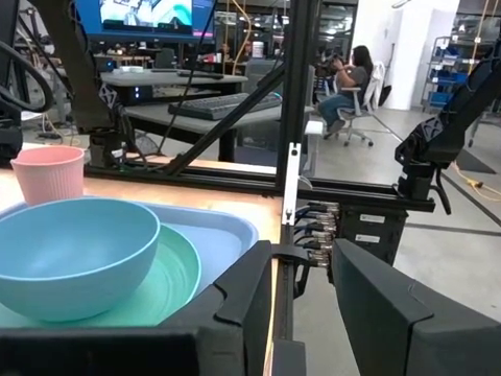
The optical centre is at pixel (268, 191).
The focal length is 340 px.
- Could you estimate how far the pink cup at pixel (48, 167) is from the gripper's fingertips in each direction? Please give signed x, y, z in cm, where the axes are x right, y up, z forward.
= (-27.2, 4.7, 29.1)
